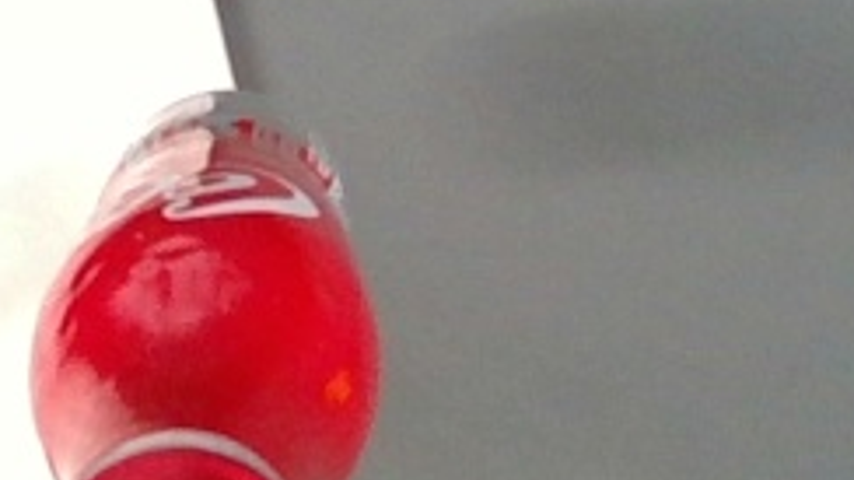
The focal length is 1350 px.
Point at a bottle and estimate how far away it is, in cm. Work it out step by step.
Pixel: (204, 366)
Edge pixels: (39, 435), (364, 440)
Size in pixels = √((364 - 39)² + (440 - 435)²) = 325 px
Real size ≈ 4.4 cm
Depth = focal length · real size / size in pixels = 1350 · 4.4 / 325 = 18.3 cm
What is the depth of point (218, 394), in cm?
16.6
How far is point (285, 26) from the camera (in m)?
0.443
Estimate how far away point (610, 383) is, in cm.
46.8
